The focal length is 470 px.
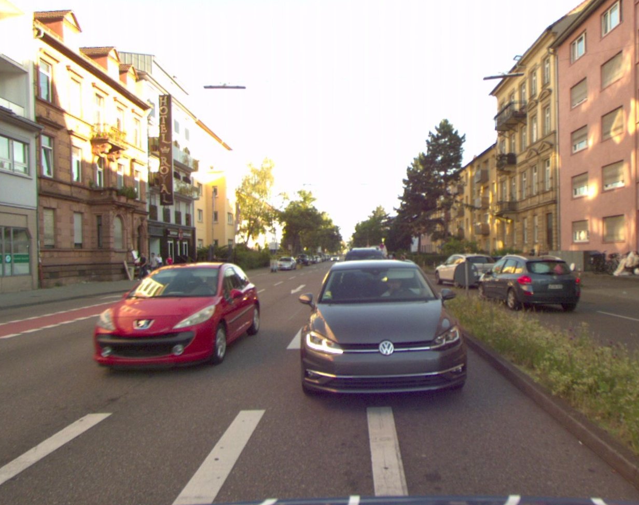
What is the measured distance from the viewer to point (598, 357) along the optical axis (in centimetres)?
585

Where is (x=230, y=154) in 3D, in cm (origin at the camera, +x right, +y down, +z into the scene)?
(-1132, -1263, 6230)

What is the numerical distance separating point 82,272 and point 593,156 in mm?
30621

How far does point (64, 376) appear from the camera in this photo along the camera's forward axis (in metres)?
7.32

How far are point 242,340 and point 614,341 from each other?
23.2 feet

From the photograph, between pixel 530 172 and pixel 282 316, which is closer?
pixel 282 316

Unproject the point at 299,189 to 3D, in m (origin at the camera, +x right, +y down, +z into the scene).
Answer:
(-2.30, -7.63, 58.31)

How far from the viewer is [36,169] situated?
2472 centimetres

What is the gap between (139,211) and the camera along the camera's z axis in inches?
1386

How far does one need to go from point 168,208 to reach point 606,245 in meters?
33.7

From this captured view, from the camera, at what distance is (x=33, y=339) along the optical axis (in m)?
10.9

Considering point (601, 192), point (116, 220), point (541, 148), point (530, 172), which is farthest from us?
point (530, 172)

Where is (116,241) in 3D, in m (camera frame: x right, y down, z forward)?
(-12.60, -0.64, 30.85)

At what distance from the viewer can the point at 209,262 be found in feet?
134

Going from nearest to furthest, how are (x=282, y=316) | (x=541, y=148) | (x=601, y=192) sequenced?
(x=282, y=316) → (x=601, y=192) → (x=541, y=148)

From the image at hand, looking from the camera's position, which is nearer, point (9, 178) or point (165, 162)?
point (9, 178)

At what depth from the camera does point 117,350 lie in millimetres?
6507

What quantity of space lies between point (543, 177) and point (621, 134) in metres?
9.41

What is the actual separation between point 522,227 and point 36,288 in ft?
112

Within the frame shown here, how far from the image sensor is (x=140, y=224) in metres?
35.7

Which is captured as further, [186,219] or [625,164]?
[186,219]

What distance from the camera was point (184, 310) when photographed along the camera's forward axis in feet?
22.9

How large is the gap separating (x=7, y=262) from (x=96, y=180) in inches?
352
